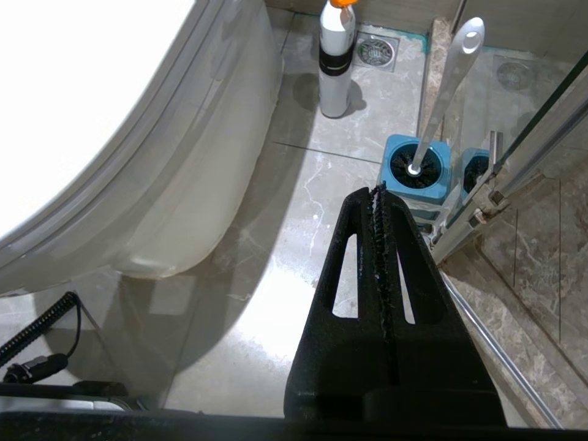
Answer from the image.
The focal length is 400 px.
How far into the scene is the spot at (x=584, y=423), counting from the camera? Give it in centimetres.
Approx. 54.7 centimetres.
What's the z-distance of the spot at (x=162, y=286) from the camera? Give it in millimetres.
Approx. 730 millimetres.
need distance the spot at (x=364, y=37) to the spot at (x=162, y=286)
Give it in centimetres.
Approx. 71.9 centimetres.
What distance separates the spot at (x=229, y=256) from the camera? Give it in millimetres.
Approx. 741 millimetres.
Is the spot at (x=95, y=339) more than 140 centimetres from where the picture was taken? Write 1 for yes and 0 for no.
0
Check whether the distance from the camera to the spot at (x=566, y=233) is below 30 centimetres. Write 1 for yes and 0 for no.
0
